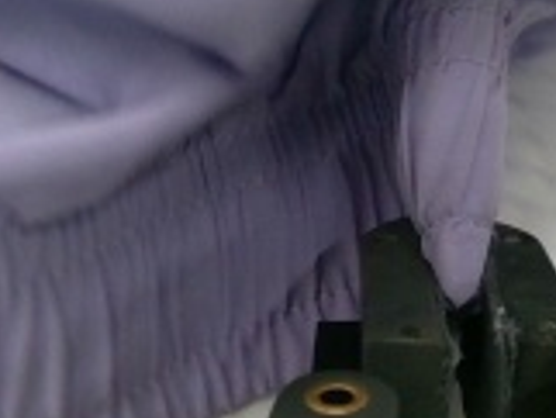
* **the surface at [198, 350] distance from viewpoint:** 10 cm.
* **the surface at [108, 160] depth (from camera):** 11 cm.
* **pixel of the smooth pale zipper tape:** Not visible.
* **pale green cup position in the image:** Can't see any pale green cup.
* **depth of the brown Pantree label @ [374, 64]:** Not visible.
